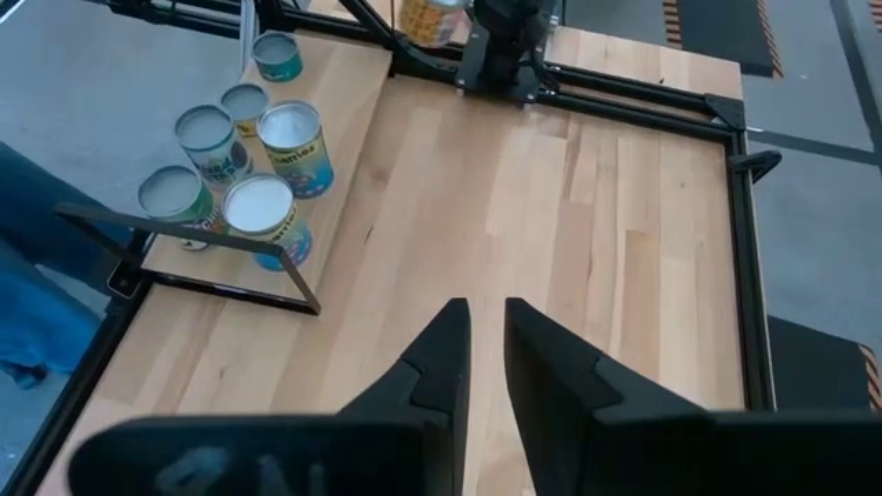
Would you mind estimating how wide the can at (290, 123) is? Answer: 6.2 cm
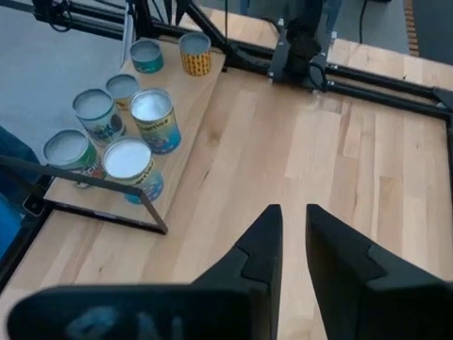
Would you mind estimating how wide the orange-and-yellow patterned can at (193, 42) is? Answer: 5.7 cm
